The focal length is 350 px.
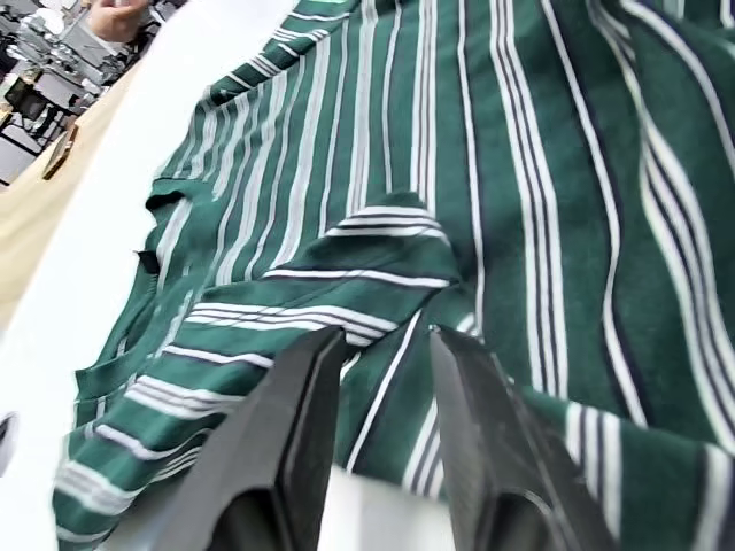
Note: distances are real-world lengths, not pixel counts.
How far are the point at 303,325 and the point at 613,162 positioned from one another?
11.5cm

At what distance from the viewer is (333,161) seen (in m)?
0.193

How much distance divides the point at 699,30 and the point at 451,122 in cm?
8.4

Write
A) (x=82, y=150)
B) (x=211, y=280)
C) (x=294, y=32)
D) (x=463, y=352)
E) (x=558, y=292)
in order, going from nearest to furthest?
(x=463, y=352) < (x=558, y=292) < (x=211, y=280) < (x=294, y=32) < (x=82, y=150)

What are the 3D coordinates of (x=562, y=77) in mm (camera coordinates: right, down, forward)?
(71, -85, 133)

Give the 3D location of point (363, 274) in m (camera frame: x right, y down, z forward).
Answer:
(-0.005, -0.009, 0.130)

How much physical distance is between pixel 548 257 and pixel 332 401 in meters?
0.082

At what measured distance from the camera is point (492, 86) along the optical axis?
152mm

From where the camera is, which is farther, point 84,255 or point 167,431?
point 84,255

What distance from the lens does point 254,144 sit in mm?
249

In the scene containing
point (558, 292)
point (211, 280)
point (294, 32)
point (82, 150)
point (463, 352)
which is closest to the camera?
point (463, 352)

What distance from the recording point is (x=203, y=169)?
275 mm

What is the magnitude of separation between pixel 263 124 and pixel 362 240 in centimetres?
17.5

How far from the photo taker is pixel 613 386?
9.2 cm

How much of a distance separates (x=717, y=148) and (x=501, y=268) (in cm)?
6.3

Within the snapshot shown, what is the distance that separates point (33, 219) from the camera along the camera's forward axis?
1.727 feet

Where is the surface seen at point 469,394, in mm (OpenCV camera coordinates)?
(17, 18, 64)

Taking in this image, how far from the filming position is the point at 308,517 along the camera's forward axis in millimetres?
63

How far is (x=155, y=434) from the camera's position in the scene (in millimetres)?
129

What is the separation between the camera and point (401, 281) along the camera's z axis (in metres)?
0.124

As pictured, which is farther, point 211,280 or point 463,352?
point 211,280

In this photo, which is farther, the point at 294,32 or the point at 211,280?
the point at 294,32

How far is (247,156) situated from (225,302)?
0.461 ft
